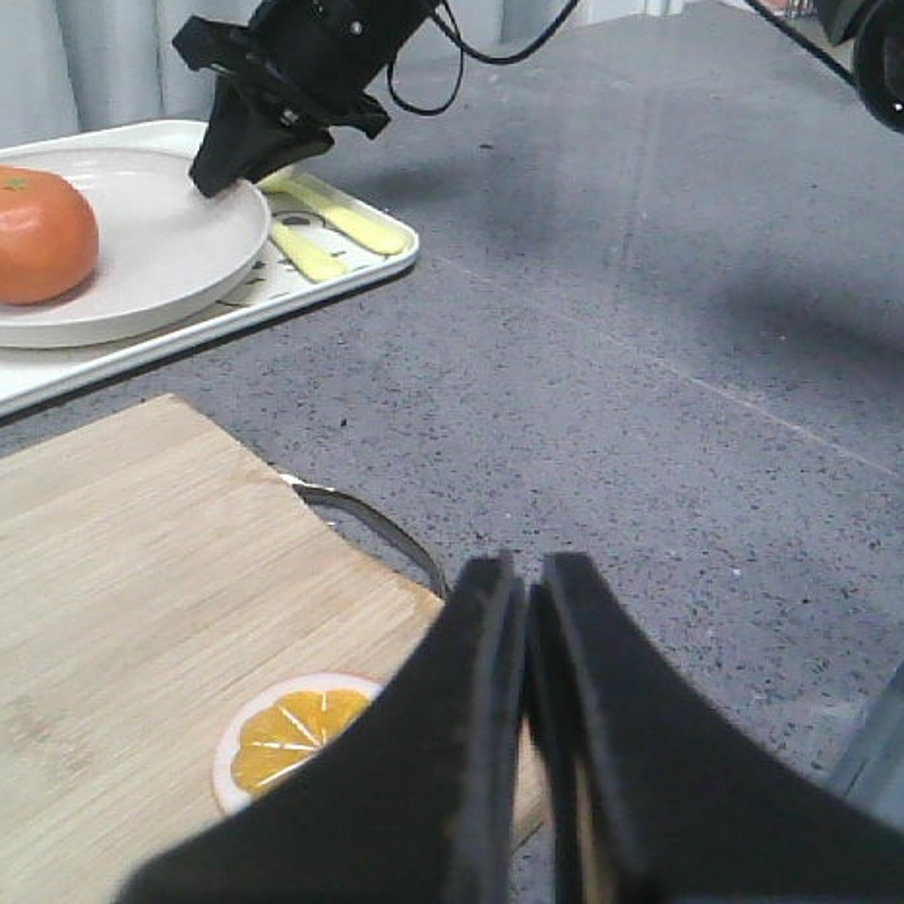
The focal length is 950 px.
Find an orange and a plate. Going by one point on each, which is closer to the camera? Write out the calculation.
Orange: pixel (14, 231), depth: about 44.9 cm
Plate: pixel (179, 246), depth: about 54.9 cm
Compare the depths: 44.9 < 54.9
Answer: orange
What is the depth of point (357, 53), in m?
0.510
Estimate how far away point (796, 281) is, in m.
0.597
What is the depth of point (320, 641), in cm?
31.0
